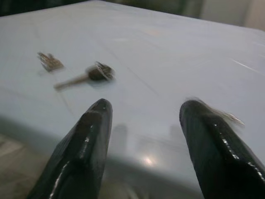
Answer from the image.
(1) Does the black-headed key at [97, 74] or the spot at pixel [69, 29] sit farther from the camera?
Solution: the spot at pixel [69, 29]
(2) Okay, how far behind the spot at pixel [34, 127] does the spot at pixel [164, 65] sit? Report lengths in centimetres.
Solution: ~12.3 cm
(3) What's the range from the camera to the spot at pixel [122, 141]? Report lengths in centimetres.
Solution: ~13.9 cm
(4) What's the as-the-crow-flies distance from the spot at pixel [122, 141] to the black-headed key at [97, 74]? Report lengths in centimetres.
Solution: ~9.4 cm
(5) distance camera the spot at pixel [24, 110]
Report lengths in centimetres.
Solution: ~15.2 cm
